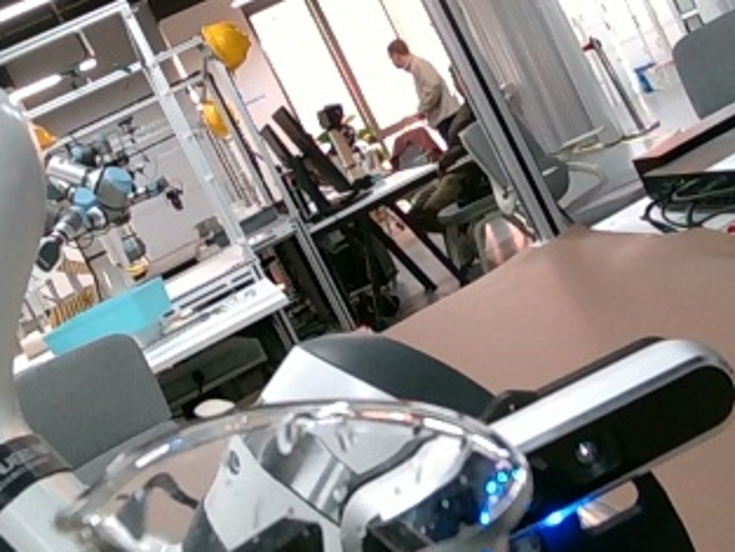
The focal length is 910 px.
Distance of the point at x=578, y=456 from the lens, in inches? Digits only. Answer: 8.2
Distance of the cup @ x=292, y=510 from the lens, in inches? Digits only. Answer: 5.3
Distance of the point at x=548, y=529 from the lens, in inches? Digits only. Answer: 8.5
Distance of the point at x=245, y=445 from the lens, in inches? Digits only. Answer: 5.4
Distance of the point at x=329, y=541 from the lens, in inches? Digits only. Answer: 5.1
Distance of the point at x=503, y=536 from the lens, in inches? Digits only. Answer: 4.4
